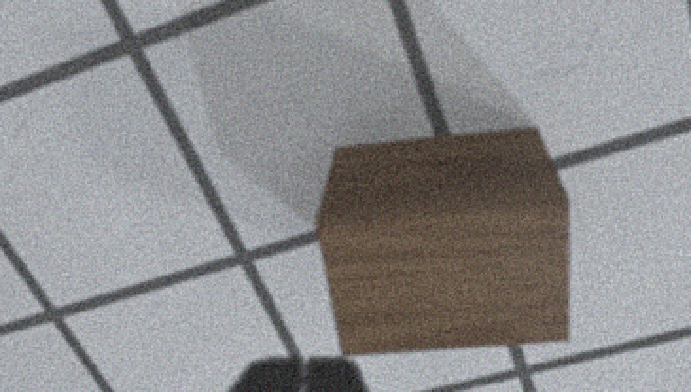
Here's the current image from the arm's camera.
The block at [445, 243] is it farther from camera than the spot at [48, 226]? Write 1 for yes and 0 for no. 0
Are the camera and the spot at [612, 301] more than 10 centimetres apart? Write 1 for yes and 0 for no. 1
Checking: how far is the block at [445, 243] from the spot at [356, 184]? A rough figure will do. Don't use digits. Two centimetres.
